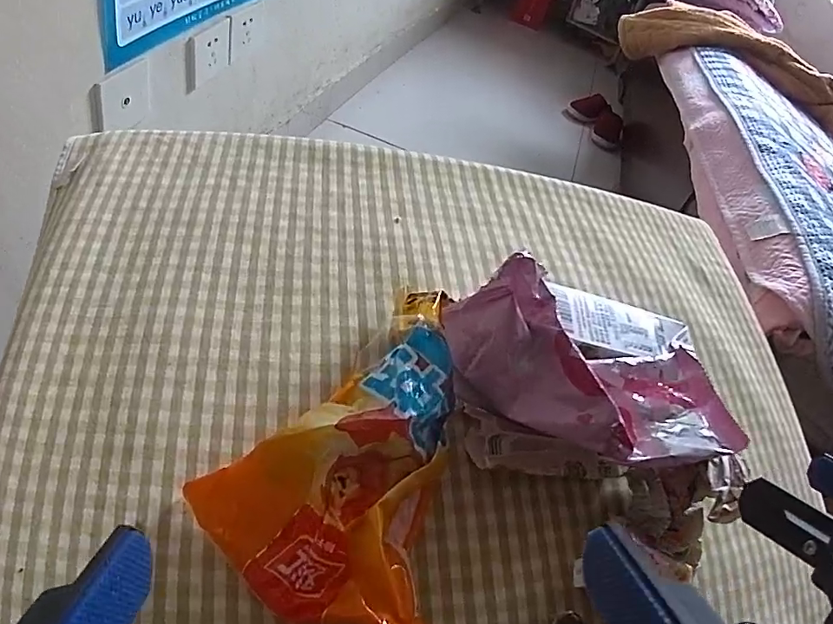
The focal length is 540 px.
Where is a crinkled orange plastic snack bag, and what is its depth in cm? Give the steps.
Position in the image: (318, 516)
Endpoints: (229, 464), (437, 479)
Apparent span = sqrt((437 - 229)^2 + (479 - 464)^2) = 209 px
Real span: about 8.2 cm
Depth = focal length * real span / apparent span = 540 * 8.2 / 209 = 21.2 cm
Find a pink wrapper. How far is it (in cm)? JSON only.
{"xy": [495, 368], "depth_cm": 21.5}
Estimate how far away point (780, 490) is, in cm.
14.7
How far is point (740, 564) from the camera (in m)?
0.252
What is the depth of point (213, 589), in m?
0.202
